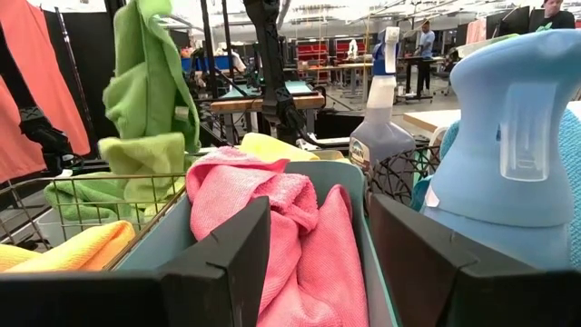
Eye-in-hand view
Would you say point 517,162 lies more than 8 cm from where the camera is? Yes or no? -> yes
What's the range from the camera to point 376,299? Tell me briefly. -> 23.6 cm from the camera.
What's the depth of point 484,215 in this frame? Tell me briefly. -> About 11.8 cm.
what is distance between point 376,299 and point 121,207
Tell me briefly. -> Around 31.7 cm, point to point.
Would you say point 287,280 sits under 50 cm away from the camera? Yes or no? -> yes
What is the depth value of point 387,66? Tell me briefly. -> It's roughly 40.6 cm from the lens.
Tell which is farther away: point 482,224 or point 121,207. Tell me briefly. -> I'd go with point 121,207.
